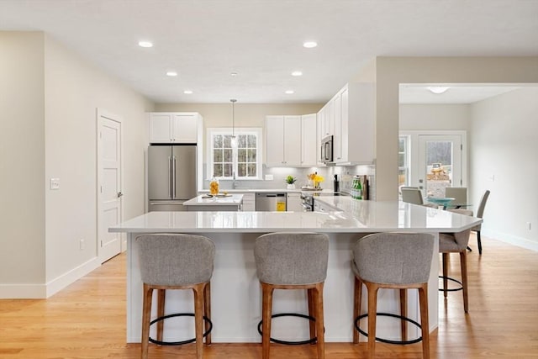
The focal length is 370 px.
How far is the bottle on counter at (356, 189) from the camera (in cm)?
490.2
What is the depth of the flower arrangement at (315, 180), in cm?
691.8
